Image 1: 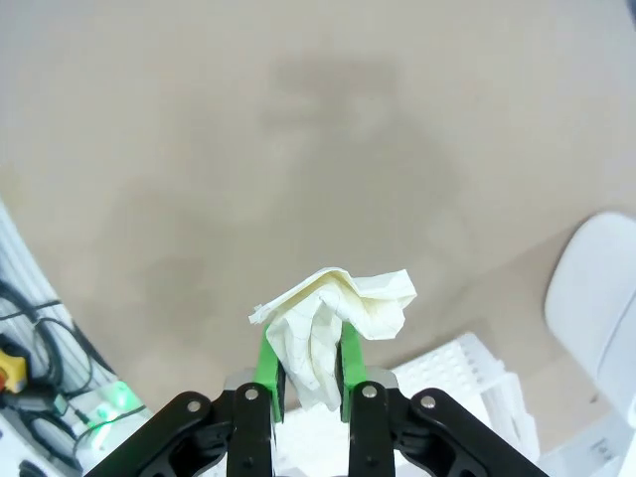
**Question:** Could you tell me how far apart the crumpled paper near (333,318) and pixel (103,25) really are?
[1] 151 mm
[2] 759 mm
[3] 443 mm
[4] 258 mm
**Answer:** 4

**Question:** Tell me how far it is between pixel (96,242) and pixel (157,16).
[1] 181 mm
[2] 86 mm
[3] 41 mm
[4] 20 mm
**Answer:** 1

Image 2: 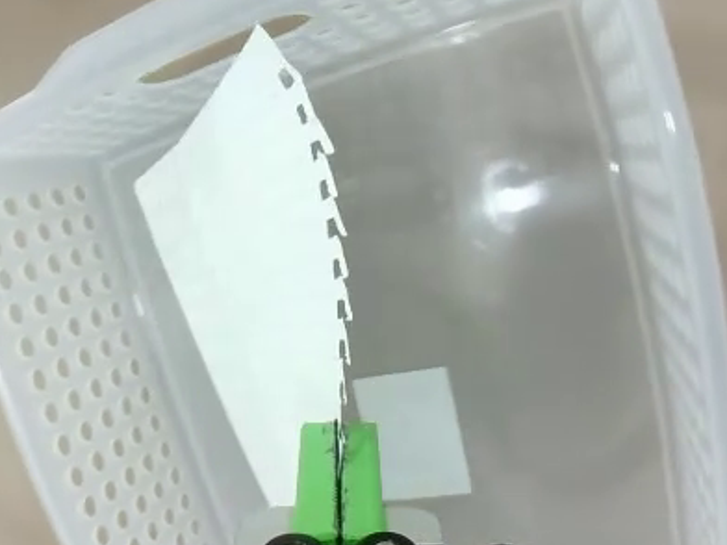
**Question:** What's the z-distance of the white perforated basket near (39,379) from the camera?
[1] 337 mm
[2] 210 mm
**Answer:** 2

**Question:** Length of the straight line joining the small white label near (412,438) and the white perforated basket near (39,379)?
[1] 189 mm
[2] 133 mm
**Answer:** 2

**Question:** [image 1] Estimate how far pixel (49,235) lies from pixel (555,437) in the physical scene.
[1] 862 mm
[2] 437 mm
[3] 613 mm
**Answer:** 3

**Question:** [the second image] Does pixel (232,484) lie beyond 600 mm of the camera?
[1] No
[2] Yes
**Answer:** 1

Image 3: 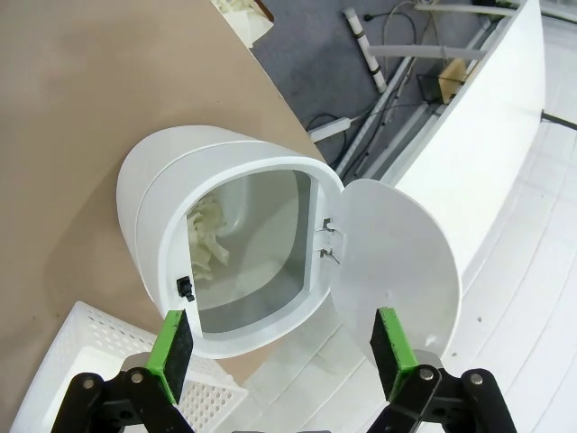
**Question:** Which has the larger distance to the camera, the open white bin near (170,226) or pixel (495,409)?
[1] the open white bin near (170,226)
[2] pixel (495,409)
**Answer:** 1

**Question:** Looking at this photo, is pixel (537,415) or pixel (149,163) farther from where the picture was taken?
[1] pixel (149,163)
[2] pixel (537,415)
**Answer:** 2

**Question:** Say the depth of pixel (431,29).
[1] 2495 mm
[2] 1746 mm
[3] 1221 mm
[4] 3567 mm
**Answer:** 2

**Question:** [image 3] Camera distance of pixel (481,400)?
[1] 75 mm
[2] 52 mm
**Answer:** 1

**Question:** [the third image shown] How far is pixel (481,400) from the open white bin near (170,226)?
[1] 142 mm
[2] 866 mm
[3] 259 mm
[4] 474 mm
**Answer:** 1

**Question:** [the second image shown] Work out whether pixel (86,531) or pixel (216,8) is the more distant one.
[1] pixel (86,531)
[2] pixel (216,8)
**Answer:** 1

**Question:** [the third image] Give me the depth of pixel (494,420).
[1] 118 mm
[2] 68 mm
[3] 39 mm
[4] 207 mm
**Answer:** 2

